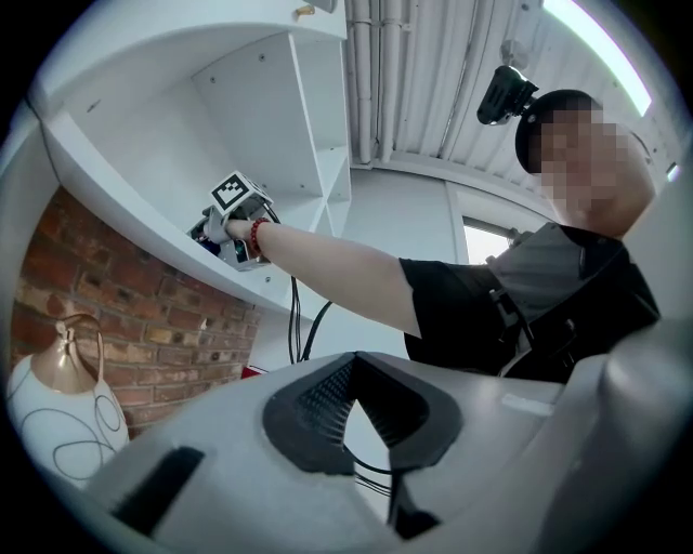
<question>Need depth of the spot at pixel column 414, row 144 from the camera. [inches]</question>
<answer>51.4 inches.</answer>
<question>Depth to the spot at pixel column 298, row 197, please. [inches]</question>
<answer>17.6 inches.</answer>
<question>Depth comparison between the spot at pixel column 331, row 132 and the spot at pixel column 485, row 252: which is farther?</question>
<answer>The spot at pixel column 485, row 252.</answer>
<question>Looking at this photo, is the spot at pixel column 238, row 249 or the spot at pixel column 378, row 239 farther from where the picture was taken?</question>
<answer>The spot at pixel column 378, row 239.</answer>
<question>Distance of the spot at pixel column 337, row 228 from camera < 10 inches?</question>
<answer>No.</answer>
